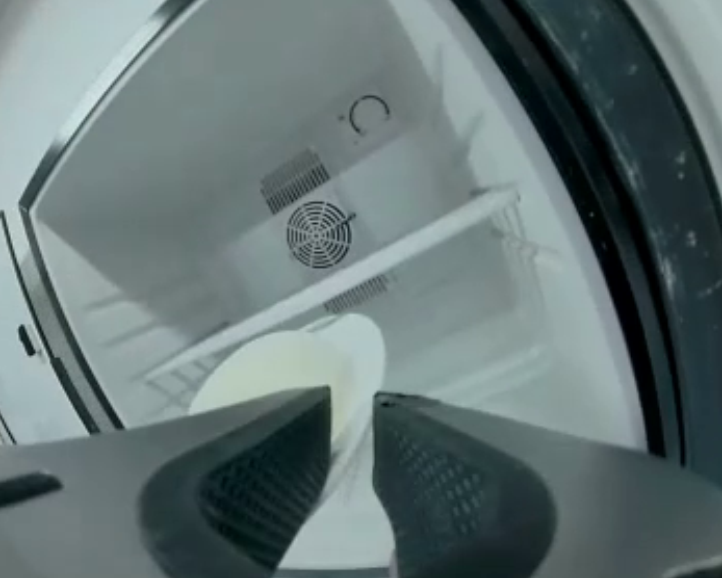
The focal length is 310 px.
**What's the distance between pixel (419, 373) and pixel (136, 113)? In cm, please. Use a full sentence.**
The distance separating pixel (419, 373) and pixel (136, 113) is roughly 39.3 cm.

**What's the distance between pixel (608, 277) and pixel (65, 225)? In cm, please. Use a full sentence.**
The distance separating pixel (608, 277) and pixel (65, 225) is roughly 42.6 cm.

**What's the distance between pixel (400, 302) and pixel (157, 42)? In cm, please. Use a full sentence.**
The distance separating pixel (400, 302) and pixel (157, 42) is roughly 33.5 cm.

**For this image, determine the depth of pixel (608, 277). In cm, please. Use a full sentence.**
The distance from the camera to pixel (608, 277) is 13.2 cm.

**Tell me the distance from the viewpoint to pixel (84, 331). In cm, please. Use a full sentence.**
The depth of pixel (84, 331) is 23.3 cm.

